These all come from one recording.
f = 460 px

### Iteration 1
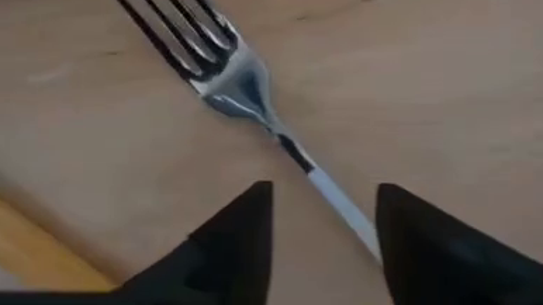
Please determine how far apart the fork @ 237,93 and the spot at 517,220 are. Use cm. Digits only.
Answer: 10.3

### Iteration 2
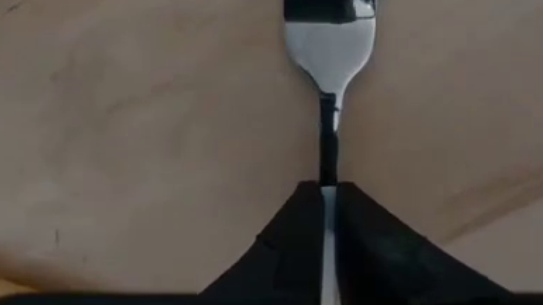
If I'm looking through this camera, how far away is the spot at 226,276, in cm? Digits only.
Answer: 6.4
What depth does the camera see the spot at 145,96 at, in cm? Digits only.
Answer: 11.4

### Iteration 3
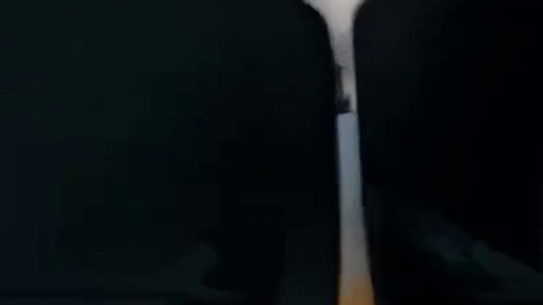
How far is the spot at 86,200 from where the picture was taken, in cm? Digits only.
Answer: 11.3
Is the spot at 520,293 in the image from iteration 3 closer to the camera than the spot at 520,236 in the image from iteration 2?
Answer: Yes.
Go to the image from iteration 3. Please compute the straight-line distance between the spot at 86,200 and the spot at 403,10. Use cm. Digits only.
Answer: 8.9
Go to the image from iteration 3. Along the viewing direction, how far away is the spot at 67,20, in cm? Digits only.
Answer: 10.5
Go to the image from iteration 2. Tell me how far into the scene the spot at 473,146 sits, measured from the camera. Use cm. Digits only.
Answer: 11.9
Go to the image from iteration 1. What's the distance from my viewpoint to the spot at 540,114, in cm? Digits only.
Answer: 14.8
